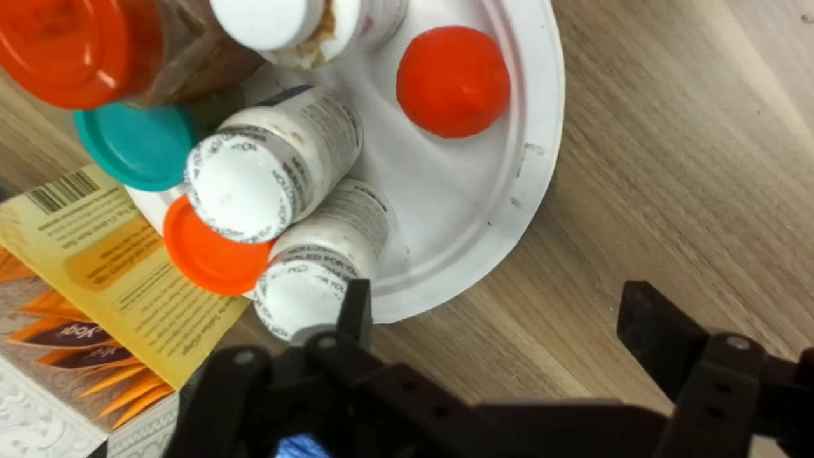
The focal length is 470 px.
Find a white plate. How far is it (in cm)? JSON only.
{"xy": [465, 186], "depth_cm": 23.0}
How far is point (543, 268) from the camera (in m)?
0.245
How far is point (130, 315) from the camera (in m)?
0.213
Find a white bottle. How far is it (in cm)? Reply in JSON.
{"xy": [267, 167], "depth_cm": 15.3}
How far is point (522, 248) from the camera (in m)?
0.242
